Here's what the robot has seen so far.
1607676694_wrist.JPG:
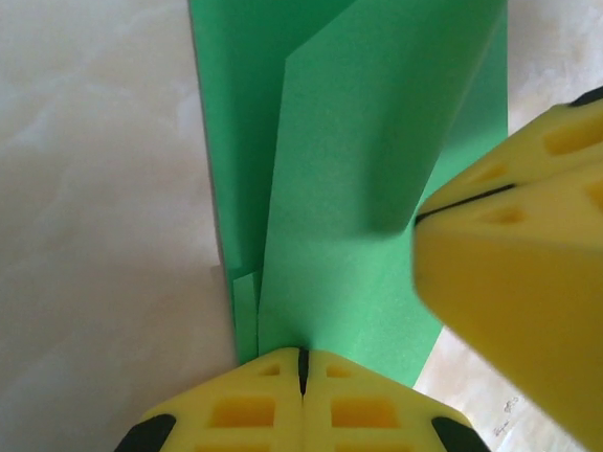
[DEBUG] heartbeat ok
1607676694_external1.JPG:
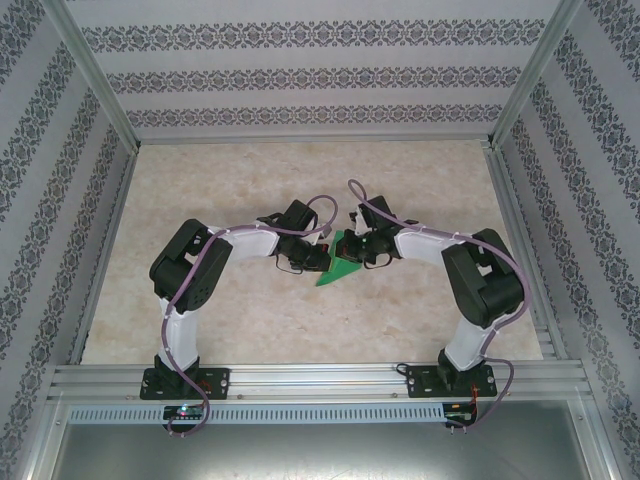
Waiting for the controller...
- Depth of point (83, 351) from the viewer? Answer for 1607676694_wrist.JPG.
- 6.8cm or so.
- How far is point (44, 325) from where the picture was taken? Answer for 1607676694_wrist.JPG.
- 6.3cm from the camera.
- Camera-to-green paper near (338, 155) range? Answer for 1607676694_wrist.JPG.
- About 8.0cm.
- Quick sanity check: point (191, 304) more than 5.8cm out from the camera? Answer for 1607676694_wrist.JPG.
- Yes.
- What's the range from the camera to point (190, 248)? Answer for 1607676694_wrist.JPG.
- 7.5cm or so.
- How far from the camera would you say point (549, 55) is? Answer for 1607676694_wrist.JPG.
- I'd say 13.6cm.
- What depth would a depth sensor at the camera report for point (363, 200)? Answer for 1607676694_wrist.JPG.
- Close to 8.7cm.
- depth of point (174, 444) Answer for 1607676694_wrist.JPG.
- It's roughly 5.7cm from the lens.
